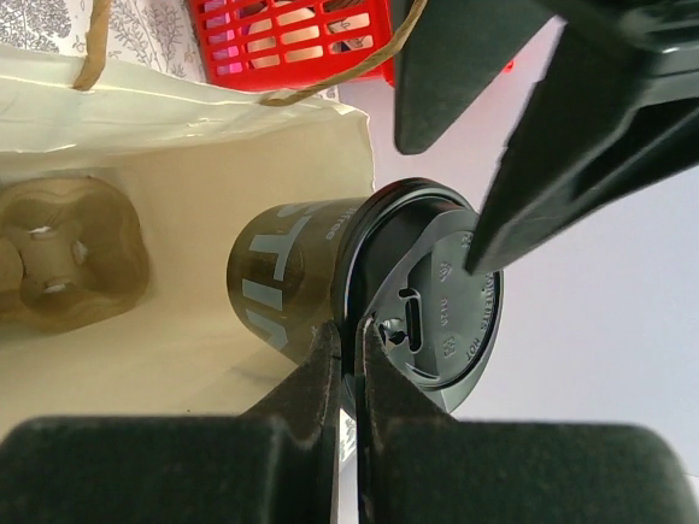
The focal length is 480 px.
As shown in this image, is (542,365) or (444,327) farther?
(542,365)

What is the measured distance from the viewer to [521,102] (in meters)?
0.605

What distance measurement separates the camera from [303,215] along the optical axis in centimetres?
18.5

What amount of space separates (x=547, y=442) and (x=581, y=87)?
77mm

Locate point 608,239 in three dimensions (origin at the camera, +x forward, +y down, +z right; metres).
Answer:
(0.600, -0.029, 0.332)

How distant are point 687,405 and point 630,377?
73 millimetres

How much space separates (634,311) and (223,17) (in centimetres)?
59.6

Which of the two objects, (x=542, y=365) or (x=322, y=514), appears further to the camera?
(x=542, y=365)

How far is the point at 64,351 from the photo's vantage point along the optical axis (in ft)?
1.007

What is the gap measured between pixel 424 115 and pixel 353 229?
0.189 ft

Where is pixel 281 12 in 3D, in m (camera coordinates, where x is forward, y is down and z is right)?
(0.401, -0.211, -0.058)

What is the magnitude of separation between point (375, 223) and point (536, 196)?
2.08 inches

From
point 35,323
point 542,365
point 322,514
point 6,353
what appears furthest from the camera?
point 542,365

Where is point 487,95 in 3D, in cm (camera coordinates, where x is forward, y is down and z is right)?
(62.5, -22.0, 18.3)

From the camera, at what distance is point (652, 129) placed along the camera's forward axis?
10.2 cm

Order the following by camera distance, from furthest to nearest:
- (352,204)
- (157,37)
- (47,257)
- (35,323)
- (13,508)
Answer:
(157,37)
(47,257)
(35,323)
(352,204)
(13,508)

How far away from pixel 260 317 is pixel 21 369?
0.628ft

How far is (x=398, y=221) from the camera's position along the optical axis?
0.498 ft

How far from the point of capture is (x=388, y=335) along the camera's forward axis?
0.154 metres

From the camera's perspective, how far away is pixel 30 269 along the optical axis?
330 millimetres

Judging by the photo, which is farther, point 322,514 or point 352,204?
point 352,204

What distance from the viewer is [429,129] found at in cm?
18.1

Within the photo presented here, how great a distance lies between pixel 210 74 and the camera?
1.574ft
